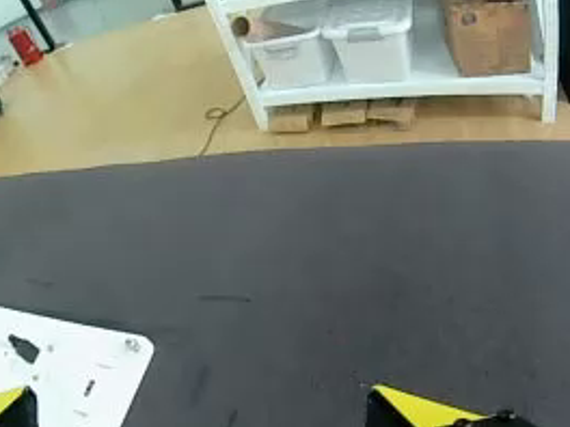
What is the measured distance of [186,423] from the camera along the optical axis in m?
0.292

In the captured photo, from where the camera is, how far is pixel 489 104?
1472mm

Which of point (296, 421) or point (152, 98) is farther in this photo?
point (152, 98)

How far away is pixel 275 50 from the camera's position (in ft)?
4.893

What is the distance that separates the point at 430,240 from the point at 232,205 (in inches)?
7.48

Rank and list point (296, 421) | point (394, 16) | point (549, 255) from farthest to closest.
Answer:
point (394, 16), point (549, 255), point (296, 421)

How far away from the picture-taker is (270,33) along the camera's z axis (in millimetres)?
1476

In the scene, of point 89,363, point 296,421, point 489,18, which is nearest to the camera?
point 296,421

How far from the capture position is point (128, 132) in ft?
6.593

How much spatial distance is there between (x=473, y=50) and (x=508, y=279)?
123.9cm

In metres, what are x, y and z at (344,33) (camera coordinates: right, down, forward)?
(0.201, -0.573, 1.375)

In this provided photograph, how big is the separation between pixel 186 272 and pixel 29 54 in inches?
147.53

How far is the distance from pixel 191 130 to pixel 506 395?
1.757 metres

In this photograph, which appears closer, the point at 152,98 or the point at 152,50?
the point at 152,98

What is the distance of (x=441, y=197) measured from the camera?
1.235 feet

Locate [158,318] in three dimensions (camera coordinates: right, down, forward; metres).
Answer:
(-0.104, 0.088, 0.365)

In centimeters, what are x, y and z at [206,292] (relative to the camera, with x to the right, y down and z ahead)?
(-6.5, 6.5, 37.2)

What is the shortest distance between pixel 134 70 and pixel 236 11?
1349 millimetres

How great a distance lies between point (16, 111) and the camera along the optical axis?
2.780 metres

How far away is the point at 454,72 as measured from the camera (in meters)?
1.412

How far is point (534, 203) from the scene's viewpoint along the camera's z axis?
0.343m

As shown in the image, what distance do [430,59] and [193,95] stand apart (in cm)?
109.9

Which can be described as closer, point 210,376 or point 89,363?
point 210,376
